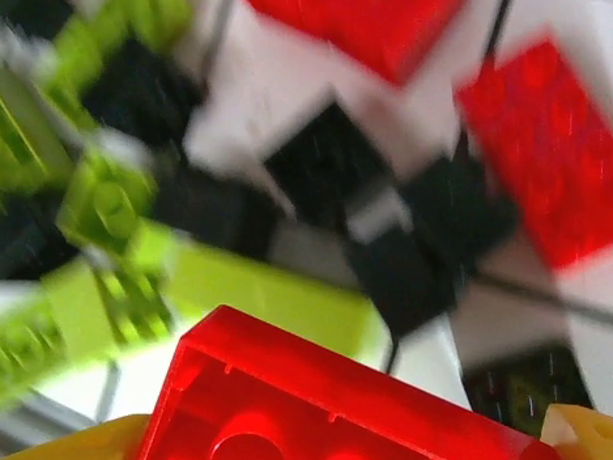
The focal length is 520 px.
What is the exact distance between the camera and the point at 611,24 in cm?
15.6

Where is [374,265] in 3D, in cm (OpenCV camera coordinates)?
(1.9, 1.0, 14.1)

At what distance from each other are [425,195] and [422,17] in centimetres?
5.1

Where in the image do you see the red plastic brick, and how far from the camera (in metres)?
(350, 458), 0.074 metres

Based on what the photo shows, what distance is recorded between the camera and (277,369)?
76 mm

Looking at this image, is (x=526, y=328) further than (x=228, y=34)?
No

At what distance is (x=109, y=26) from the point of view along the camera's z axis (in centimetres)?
20.1

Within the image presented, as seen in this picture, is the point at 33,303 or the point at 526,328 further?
the point at 33,303

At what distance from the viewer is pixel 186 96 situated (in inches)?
7.36

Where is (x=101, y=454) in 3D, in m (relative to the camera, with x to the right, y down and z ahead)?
(-0.030, 0.033, 0.076)

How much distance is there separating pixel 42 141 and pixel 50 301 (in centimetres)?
6.5

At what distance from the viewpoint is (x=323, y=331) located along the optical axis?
0.469 ft

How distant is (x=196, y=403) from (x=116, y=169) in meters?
0.120

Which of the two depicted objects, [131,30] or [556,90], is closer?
[556,90]

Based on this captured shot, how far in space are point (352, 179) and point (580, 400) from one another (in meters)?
0.089

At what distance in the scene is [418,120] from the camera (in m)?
0.172

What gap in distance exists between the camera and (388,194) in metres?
0.148

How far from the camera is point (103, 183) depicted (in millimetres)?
184
